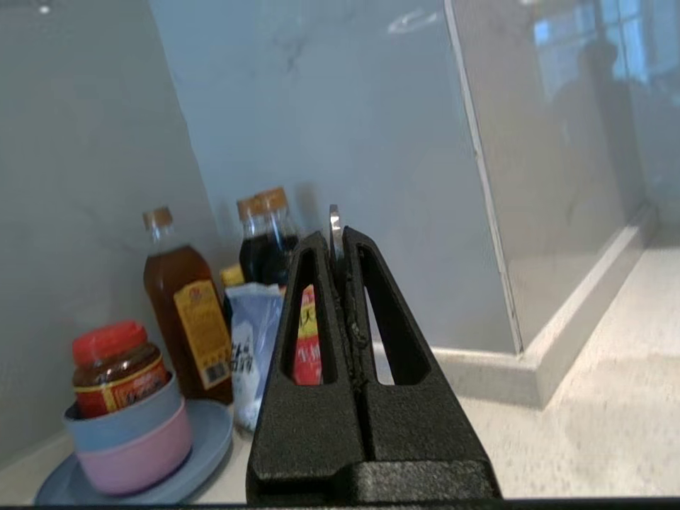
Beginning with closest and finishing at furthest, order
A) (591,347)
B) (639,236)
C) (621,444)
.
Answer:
(621,444)
(591,347)
(639,236)

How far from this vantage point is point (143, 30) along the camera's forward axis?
636mm

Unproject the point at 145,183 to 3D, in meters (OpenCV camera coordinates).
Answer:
(-0.275, -0.101, 0.628)

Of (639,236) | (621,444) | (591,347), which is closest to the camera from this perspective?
(621,444)

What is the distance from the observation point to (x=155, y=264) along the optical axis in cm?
55.1

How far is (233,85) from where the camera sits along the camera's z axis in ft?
1.911

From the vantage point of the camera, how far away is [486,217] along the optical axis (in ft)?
1.384

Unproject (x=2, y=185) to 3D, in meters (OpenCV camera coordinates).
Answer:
(-0.389, -0.080, 0.494)

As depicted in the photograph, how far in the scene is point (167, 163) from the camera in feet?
2.145

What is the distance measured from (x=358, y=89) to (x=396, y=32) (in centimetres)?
6.5

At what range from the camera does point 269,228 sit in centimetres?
49.9

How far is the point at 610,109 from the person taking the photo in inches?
29.45

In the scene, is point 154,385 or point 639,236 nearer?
point 154,385

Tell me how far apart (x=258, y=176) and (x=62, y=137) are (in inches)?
9.88

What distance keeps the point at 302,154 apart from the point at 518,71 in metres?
0.242

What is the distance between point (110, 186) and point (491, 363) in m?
0.511

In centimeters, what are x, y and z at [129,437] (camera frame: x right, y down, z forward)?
(-19.6, 17.0, 40.8)

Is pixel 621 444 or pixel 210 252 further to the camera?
pixel 210 252

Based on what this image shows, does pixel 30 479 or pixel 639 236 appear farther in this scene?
pixel 639 236

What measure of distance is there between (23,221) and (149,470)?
0.326m

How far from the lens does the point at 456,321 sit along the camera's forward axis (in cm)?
47.1

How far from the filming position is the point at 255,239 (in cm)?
51.7

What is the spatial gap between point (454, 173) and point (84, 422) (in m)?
0.411
